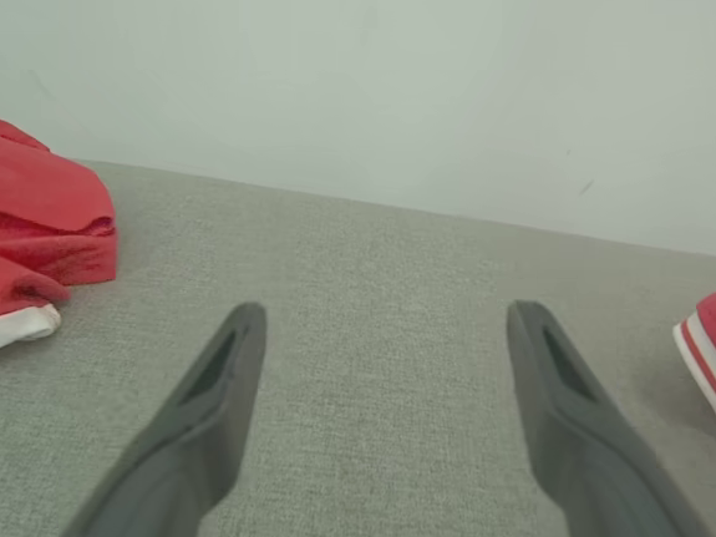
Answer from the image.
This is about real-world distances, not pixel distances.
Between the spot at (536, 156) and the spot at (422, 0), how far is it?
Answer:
approximately 19.5 centimeters
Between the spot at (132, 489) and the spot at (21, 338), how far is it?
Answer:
approximately 21.9 centimeters
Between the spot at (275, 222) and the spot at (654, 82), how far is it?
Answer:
approximately 43.5 centimeters
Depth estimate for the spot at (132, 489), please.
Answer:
approximately 7.0 centimeters
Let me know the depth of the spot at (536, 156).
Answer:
approximately 64.3 centimeters
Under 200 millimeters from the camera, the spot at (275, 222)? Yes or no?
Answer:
no
